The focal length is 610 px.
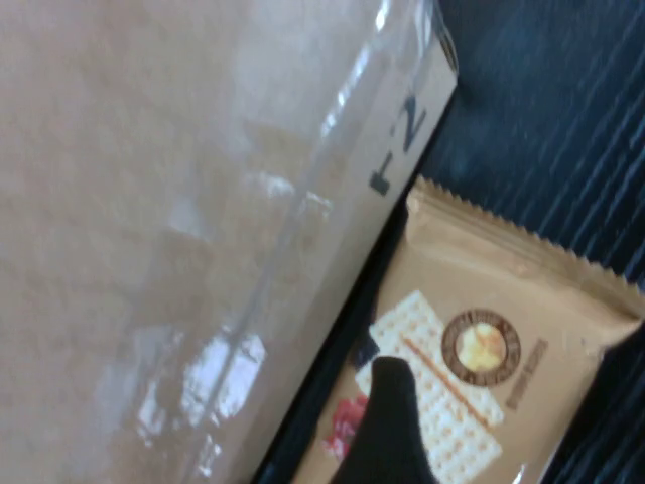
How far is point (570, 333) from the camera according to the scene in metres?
0.128

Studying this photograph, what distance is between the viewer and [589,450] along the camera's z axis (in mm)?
125

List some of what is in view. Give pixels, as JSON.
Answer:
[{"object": "tan cracker snack packet", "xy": [484, 353]}]

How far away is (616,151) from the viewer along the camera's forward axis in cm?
13.0

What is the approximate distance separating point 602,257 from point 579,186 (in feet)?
0.053

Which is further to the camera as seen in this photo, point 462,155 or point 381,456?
point 462,155

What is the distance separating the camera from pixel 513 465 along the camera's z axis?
12.8 centimetres

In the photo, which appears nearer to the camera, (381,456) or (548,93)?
(381,456)

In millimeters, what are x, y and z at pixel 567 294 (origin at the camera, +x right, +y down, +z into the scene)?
(53, 10, 130)

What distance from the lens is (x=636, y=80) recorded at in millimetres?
131

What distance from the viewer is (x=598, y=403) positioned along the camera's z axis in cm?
12.5

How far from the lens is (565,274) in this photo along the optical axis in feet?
0.430

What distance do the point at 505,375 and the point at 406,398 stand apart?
0.046 metres

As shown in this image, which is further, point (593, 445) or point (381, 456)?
point (593, 445)

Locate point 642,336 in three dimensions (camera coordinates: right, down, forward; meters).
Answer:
(0.065, 0.017, 0.124)

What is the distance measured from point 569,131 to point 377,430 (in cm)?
8.5

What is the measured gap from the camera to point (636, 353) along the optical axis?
12.4cm
